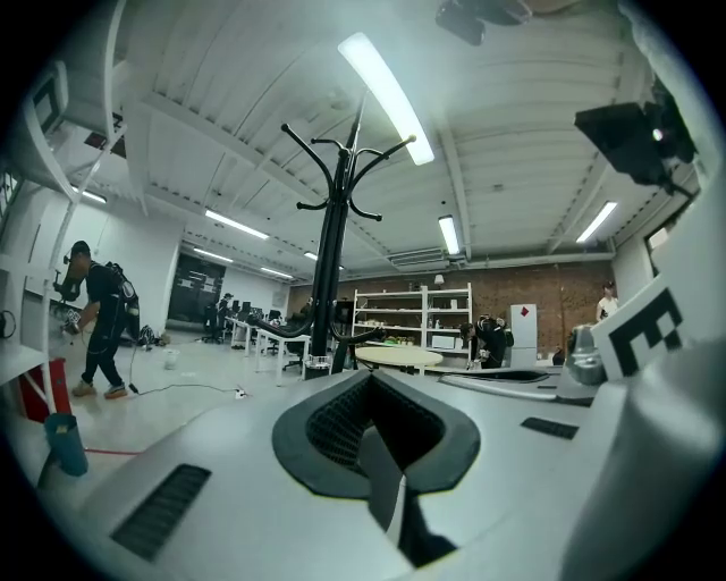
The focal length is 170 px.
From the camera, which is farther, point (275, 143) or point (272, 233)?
point (272, 233)

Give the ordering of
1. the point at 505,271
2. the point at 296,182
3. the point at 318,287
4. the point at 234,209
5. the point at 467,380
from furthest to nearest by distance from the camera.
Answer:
the point at 505,271 > the point at 234,209 > the point at 296,182 > the point at 318,287 > the point at 467,380

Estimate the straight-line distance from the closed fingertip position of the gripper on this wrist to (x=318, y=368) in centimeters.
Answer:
23.5

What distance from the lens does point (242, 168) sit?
1.737 metres

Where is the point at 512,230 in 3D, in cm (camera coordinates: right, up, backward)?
(274.6, 108.1, -253.5)

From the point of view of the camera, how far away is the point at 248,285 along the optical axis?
4.293 m

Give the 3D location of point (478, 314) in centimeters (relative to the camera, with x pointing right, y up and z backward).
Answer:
(254.0, -59.3, -343.1)

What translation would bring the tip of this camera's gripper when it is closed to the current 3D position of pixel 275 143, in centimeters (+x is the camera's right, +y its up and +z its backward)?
(-103.0, 170.3, -135.3)

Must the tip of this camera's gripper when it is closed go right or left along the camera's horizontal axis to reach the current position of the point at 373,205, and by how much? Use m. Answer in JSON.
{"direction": "right", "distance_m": 0.129}

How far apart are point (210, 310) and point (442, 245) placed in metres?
6.280

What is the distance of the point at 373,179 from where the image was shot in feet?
6.669

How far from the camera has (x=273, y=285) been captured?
15.298ft

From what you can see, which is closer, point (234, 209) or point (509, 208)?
point (509, 208)

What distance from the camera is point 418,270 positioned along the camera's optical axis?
4.275 metres

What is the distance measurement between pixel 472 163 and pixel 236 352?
5485mm

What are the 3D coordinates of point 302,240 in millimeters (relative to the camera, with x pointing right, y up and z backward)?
(-1461, 1133, -3772)

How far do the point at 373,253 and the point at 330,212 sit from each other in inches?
151.36

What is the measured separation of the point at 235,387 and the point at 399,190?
3.541 meters

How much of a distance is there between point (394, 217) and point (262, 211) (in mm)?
2399

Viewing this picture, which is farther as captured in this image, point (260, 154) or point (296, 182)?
point (296, 182)

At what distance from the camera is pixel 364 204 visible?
255.8 cm

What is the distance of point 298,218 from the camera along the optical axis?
294.5cm

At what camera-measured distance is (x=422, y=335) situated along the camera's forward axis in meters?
3.486

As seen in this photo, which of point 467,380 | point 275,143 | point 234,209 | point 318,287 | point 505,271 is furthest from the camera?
point 505,271

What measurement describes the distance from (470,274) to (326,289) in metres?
4.255

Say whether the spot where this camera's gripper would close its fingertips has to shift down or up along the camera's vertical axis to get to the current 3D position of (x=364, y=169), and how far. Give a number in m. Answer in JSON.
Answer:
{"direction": "up", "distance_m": 0.345}

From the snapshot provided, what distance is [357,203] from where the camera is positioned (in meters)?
2.541
